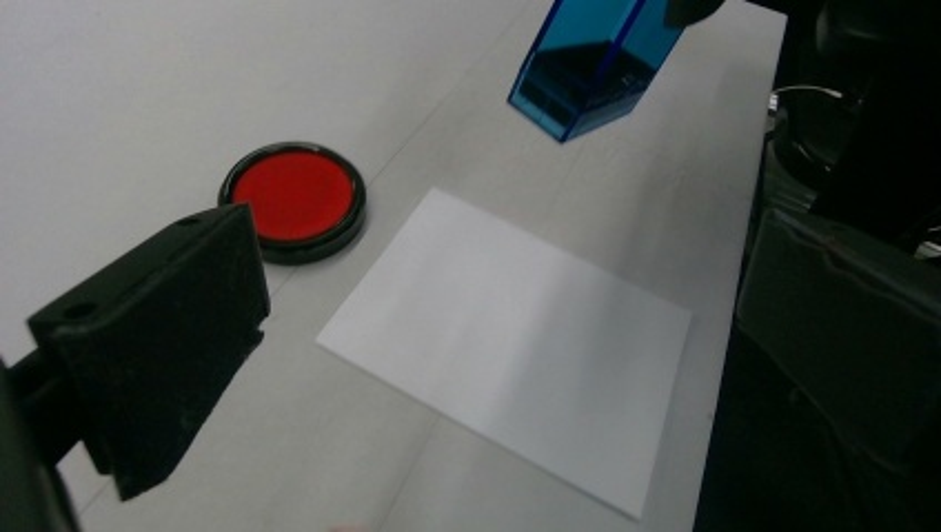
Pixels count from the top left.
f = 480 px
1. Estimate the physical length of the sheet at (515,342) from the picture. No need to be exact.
15 cm
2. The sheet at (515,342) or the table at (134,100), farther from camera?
the table
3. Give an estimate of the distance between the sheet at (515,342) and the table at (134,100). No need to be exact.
25 cm
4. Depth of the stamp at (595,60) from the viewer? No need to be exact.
12 cm
